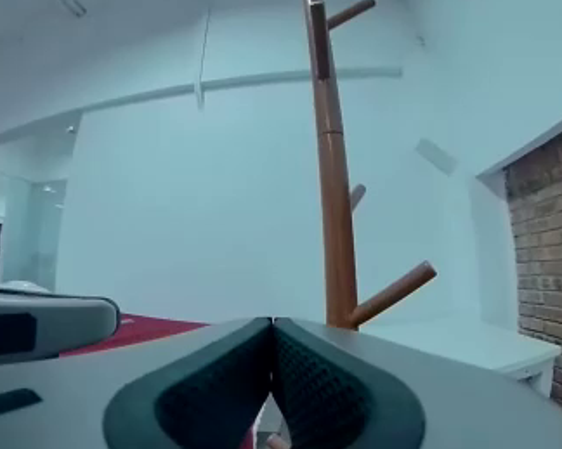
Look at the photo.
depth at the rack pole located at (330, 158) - 287 millimetres
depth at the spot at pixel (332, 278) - 271 millimetres
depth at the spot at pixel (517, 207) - 960 millimetres
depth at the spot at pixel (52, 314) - 102 millimetres
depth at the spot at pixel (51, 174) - 2081 millimetres
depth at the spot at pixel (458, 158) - 1159 millimetres
